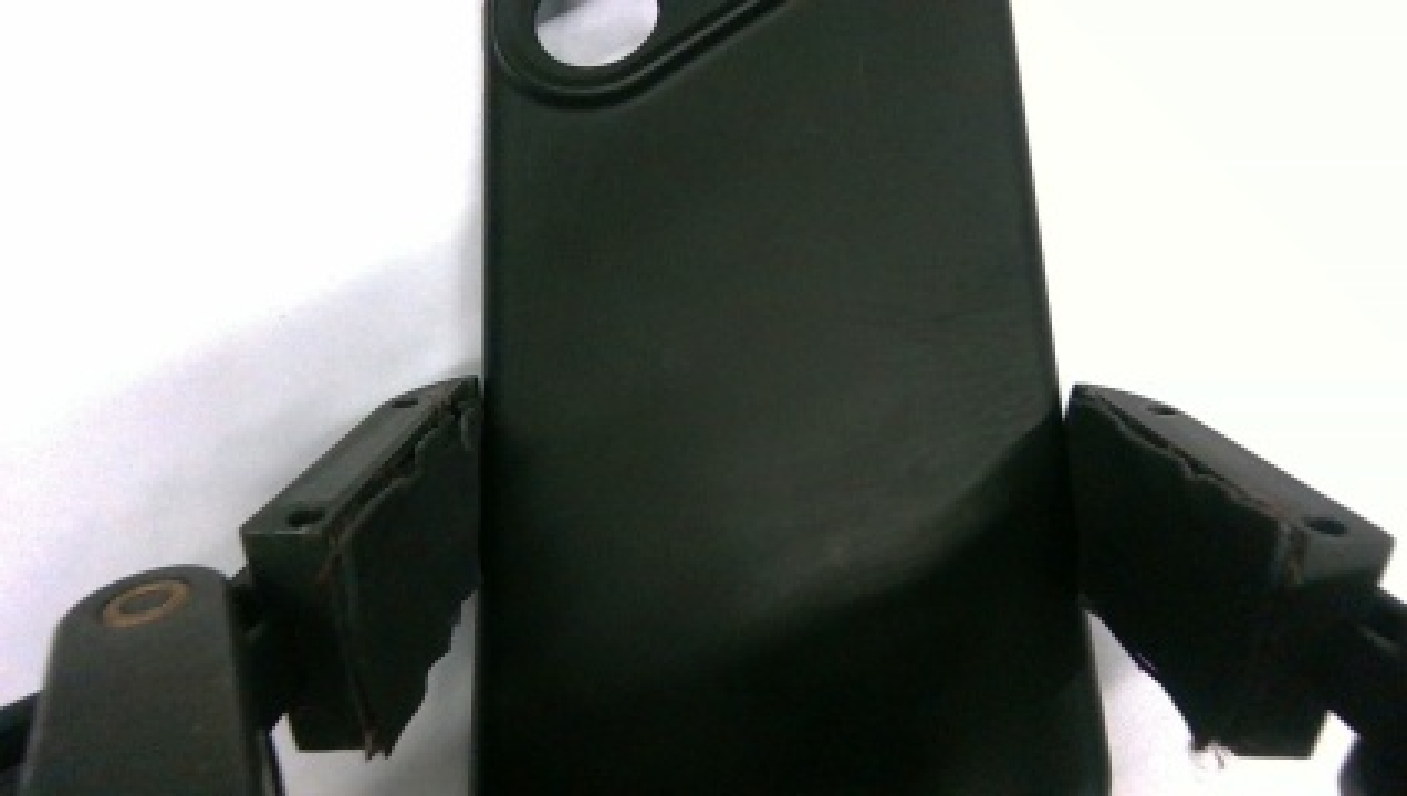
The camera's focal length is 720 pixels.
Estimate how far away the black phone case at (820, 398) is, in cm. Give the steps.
Physical size ≈ 6.7 cm
Edge pixels: (489, 398), (1056, 398)
Size in pixels = 1056 - 489 = 567 px
Depth = focal length × physical size / size in pixels = 720 × 6.7 / 567 = 8.5 cm
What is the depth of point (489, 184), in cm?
9.4
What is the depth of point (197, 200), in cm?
10.7
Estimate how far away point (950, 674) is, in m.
0.080
